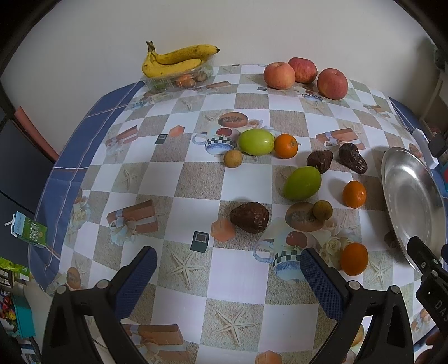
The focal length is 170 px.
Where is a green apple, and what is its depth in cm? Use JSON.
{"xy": [304, 182], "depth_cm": 18.5}
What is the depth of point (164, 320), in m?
0.159
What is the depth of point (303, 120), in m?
0.260
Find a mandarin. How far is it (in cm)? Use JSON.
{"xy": [355, 256], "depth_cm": 14.0}
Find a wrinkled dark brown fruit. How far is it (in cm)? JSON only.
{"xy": [251, 216], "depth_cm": 17.7}
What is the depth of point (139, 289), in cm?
7.7
